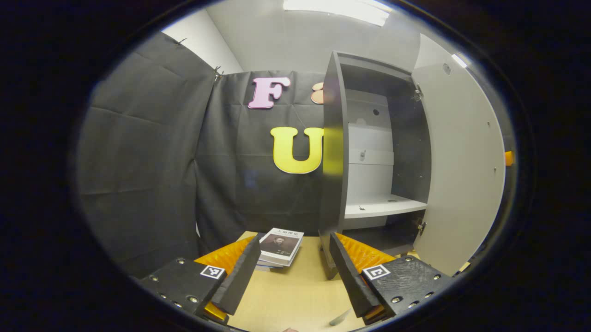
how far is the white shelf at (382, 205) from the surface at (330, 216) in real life 213 mm
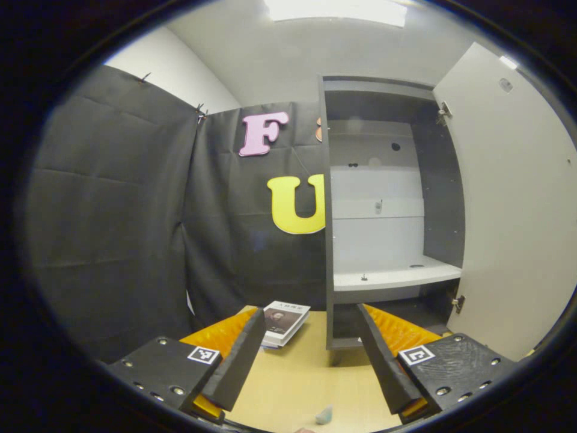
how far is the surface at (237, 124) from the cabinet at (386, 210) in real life 1124 mm
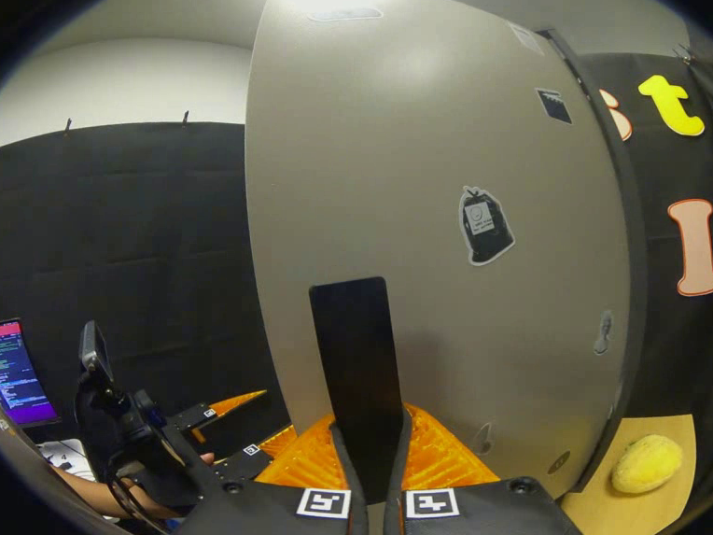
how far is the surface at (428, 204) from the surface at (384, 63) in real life 113 mm
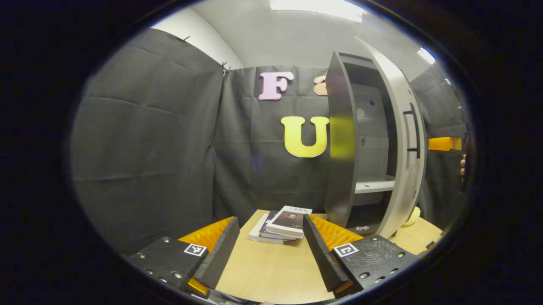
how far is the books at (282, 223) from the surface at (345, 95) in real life 712 mm
